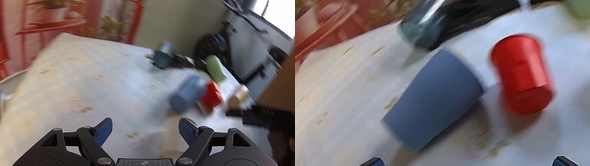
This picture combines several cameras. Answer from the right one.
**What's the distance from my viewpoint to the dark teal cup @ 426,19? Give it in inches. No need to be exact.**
15 inches

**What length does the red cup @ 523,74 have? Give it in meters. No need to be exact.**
0.08 meters

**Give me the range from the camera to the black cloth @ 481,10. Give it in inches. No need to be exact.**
16 inches

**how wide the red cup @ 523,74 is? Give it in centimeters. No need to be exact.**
5 centimeters

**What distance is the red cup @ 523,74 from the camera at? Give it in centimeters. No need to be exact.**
24 centimeters

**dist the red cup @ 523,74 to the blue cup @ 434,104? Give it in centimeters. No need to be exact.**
9 centimeters

